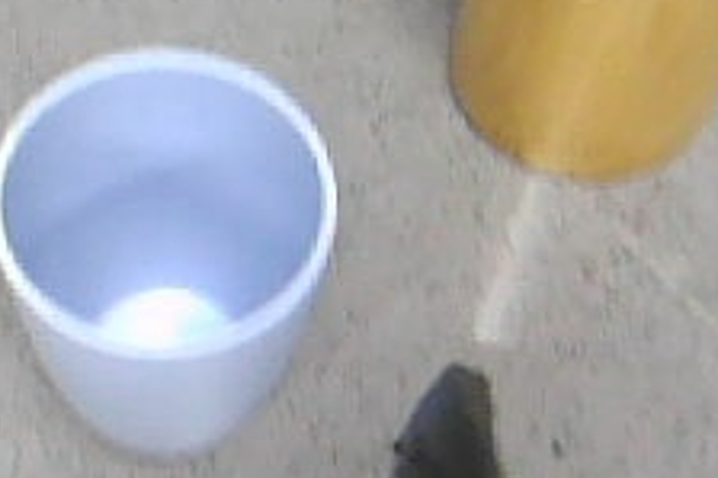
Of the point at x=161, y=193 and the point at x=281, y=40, the point at x=161, y=193 is higher.
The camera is 16.2 inches above the table.
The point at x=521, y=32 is 2.2 inches above the table.
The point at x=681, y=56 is 2.6 inches above the table.
